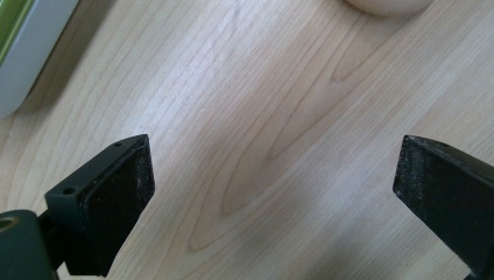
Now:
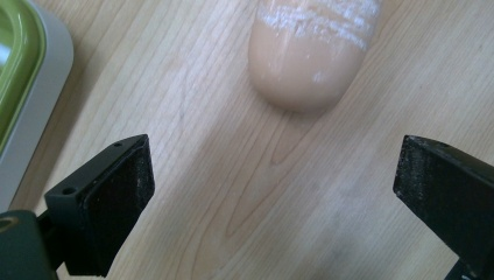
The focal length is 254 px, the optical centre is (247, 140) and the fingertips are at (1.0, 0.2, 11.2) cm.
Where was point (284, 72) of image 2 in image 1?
out of view
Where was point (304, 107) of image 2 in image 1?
[384, 12]
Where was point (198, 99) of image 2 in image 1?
out of view
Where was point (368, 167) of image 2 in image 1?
[442, 98]
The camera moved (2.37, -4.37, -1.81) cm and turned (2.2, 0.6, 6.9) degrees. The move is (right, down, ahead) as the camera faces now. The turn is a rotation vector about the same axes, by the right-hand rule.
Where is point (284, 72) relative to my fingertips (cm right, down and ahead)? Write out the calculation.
Match in image 1: out of view, so can't triangulate
Estimated depth ~ 11.7 cm
Right of the camera = (x - centre x) * depth / focal length = (284 - 247) * 11.7 / 254 = 1.7 cm
Down from the camera = (y - centre y) * depth / focal length = (72 - 140) * 11.7 / 254 = -3.1 cm
From the fingertips = (right, down, depth) - fingertips = (1.7, -3.1, 11.7) - (1.0, 0.2, 11.2) = (0.7, -3.3, 0.5) cm
Between the fingers? no
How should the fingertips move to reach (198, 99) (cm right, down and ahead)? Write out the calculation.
Match in image 1: out of view, so can't triangulate
Estimated depth ~ 14.3 cm
Right of the camera = (x - centre x) * depth / focal length = (198 - 247) * 14.3 / 254 = -2.8 cm
Down from the camera = (y - centre y) * depth / focal length = (99 - 140) * 14.3 / 254 = -2.3 cm
From the fingertips = (right, down, depth) - fingertips = (-2.8, -2.3, 14.3) - (1.0, 0.2, 11.2) = (-3.8, -2.5, 3.1) cm
Between the fingers? no
